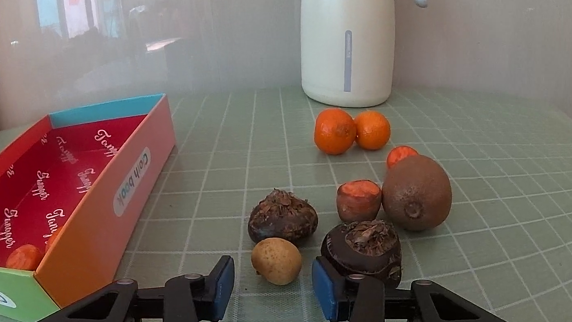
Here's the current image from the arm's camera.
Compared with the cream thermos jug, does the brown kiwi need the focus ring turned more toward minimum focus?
Yes
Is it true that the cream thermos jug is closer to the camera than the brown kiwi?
No
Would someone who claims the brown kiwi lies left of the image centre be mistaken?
Yes
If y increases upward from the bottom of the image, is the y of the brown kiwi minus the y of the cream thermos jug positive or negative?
Negative
